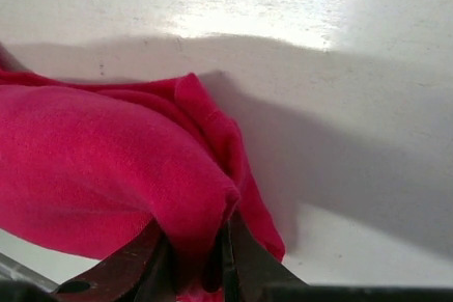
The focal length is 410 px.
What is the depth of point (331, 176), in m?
0.149
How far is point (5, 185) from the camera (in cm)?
15.9
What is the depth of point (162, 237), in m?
0.109
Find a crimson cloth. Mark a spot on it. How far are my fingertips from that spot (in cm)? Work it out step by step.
Where the fingertips would meet: pixel (201, 210), depth: about 14.9 cm
Crimson cloth: pixel (69, 166), depth: about 13.9 cm
Ahead = object depth - fingertip depth = 13.9 - 14.9 = -1.0 cm
Right of the fingertips: about -4.4 cm
Down from the fingertips: about -1.6 cm
Distance = sqrt(ahead^2 + right^2 + down^2) = sqrt((-1.0)^2 + (-4.4)^2 + (-1.6)^2) = 4.8 cm
